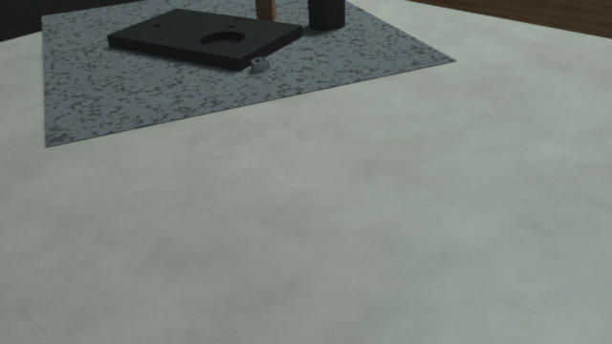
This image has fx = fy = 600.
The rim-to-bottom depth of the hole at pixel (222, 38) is 9 millimetres.
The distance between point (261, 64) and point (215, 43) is 97 millimetres.
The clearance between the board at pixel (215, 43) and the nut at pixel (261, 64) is 6 millimetres.
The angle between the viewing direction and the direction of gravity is 59°.
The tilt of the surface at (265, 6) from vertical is 0°.
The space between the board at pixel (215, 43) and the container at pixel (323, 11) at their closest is 25 millimetres.
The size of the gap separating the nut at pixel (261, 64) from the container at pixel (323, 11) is 113 millimetres.
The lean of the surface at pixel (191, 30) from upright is 90°.
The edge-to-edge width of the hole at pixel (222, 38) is 47 millimetres.
